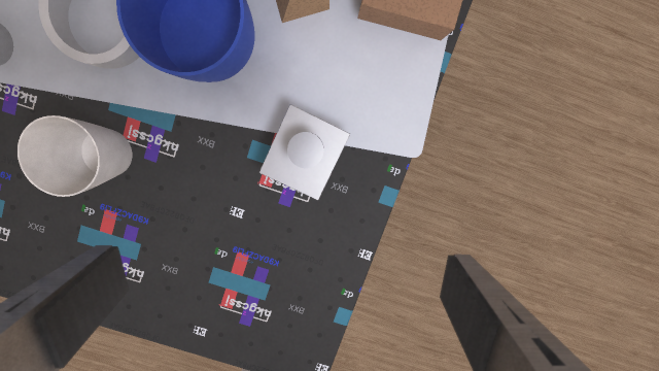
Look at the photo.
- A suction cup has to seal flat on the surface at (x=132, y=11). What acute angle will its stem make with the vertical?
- 89 degrees
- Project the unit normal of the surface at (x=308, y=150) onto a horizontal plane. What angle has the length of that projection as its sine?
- 0 degrees
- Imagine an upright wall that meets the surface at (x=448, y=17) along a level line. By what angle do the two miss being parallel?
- 90 degrees
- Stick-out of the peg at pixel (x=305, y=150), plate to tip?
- 0.028 m
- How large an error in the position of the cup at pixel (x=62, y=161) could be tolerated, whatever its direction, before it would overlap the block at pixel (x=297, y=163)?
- 0.139 m
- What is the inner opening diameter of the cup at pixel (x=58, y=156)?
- 0.069 m
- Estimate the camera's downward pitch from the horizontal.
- 81 degrees
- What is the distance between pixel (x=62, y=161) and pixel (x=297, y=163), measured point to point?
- 0.245 m
